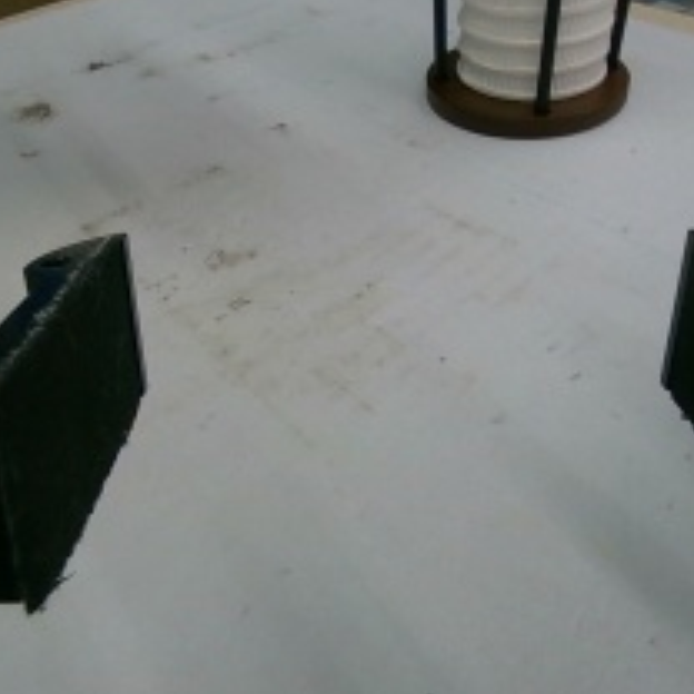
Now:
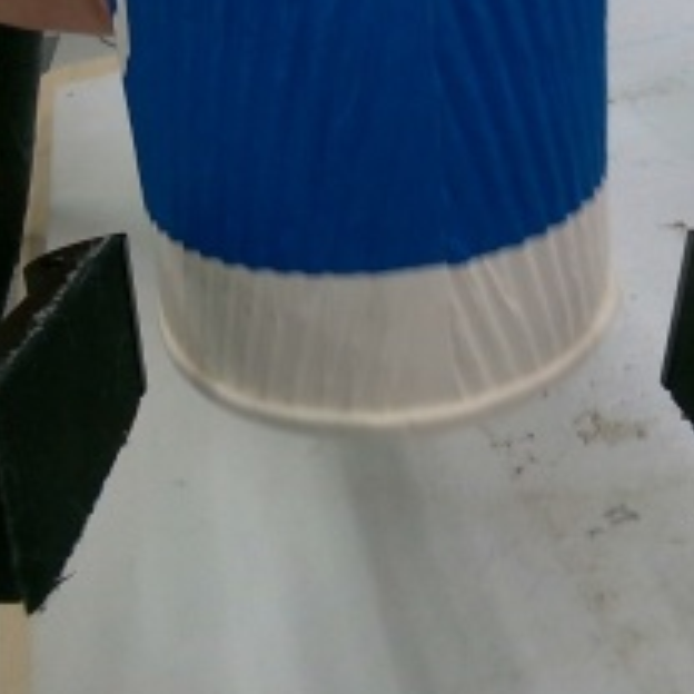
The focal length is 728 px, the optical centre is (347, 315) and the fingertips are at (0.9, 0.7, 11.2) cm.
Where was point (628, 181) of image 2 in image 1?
[244, 105]
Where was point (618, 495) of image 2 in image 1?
[237, 293]
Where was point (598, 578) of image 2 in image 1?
[223, 341]
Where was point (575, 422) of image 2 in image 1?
[206, 260]
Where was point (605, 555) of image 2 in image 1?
[228, 327]
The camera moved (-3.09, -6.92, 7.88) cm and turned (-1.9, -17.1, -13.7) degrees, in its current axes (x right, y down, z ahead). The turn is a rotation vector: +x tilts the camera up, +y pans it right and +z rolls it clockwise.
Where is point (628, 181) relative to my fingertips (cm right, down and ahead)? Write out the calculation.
Same point in image 1: (244, 105)
Lens distortion: small
Without the rotation = (244, 105) rotated by (1.9, 17.1, 13.7) degrees = (518, 83)
Disparity in x = 518 - 628 = -110 px
Pixels from centre = 518 - 347 = 171 px
Depth = (focal length * move right - pixels from centre * move ahead) / disparity = (728 * (-3.09) - 171 * 7.88) / (-110) = (-2249.52 - 1347.48) / (-110) = -3597 / (-110) = 32.7 cm
Right of the camera = (x - centre x) * depth / focal length = (628 - 347) * 32.7 / 728 = 12.6 cm
Down from the camera = (y - centre y) * depth / focal length = (181 - 315) * 32.7 / 728 = -6.0 cm
Offset = (right, down, depth) - fingertips = (12.6, -6.0, 32.7) - (0.9, 0.7, 11.2) = (11.7, -6.7, 21.5) cm
Between the fingers? no
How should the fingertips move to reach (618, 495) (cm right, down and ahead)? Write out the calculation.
Same point in image 1: (237, 293)
Lens distortion: small
Without the rotation = (237, 293) rotated by (1.9, 17.1, 13.7) degrees = (465, 269)
Disparity in y = 269 - 495 = -226 px
Pixels from centre = 269 - 315 = -46 px
Depth = (focal length * move down - pixels from centre * move ahead) / disparity = (728 * (-6.92) - (-46) * 7.88) / (-226) = (-5037.76 - (-362.48)) / (-226) = -4675.28 / (-226) = 20.7 cm
Right of the camera = (x - centre x) * depth / focal length = (618 - 347) * 20.7 / 728 = 7.7 cm
Down from the camera = (y - centre y) * depth / focal length = (495 - 315) * 20.7 / 728 = 5.1 cm
Offset = (right, down, depth) - fingertips = (7.7, 5.1, 20.7) - (0.9, 0.7, 11.2) = (6.8, 4.4, 9.5) cm
Between the fingers? no
